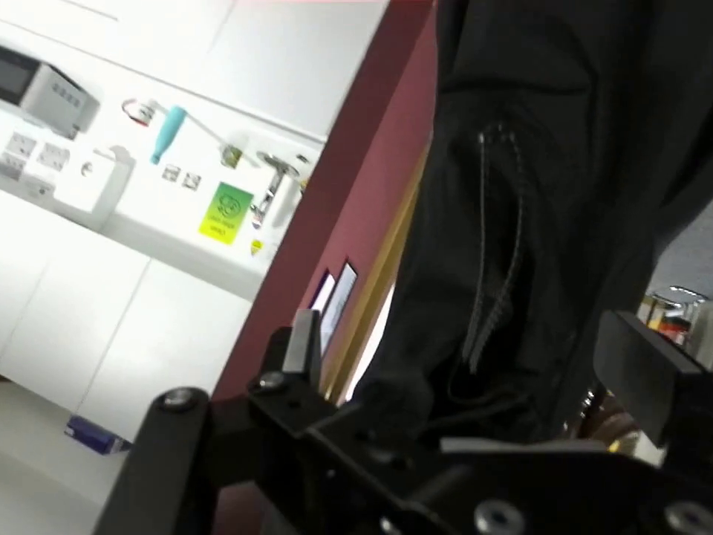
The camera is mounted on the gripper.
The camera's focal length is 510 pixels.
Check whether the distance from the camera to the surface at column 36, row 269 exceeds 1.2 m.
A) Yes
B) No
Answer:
A)
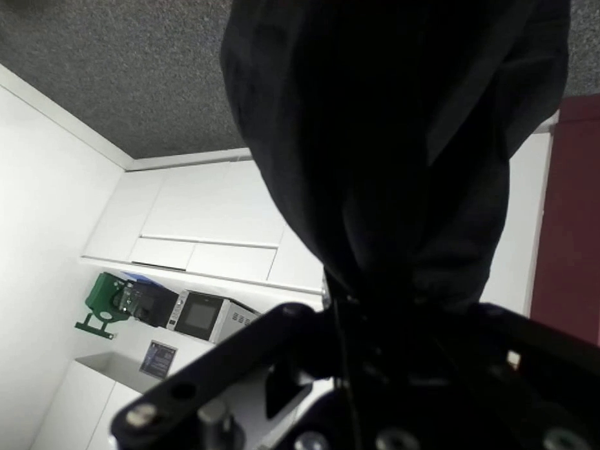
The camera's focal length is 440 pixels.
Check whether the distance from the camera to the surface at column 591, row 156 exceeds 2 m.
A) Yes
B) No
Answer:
B)
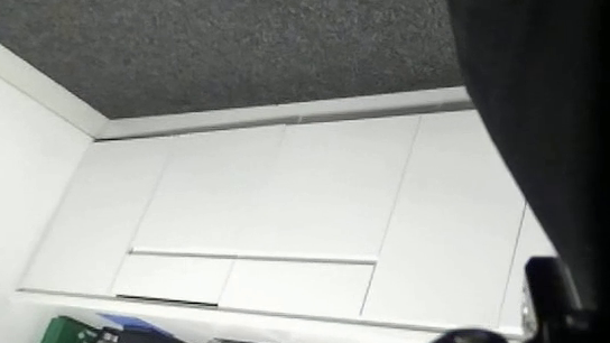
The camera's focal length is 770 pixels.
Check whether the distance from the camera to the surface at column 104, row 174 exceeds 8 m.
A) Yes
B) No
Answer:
B)
